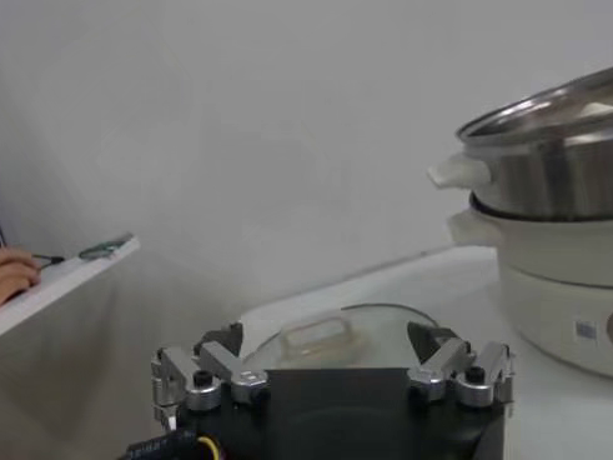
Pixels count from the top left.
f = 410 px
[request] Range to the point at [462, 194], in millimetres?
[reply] 697 mm.
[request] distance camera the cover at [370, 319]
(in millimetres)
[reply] 575 mm.
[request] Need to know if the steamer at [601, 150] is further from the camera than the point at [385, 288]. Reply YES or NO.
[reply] NO.
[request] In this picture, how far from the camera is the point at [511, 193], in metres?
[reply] 0.338 m.
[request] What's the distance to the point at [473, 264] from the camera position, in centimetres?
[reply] 62.3 cm.
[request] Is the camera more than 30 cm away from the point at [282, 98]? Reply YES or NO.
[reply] YES.
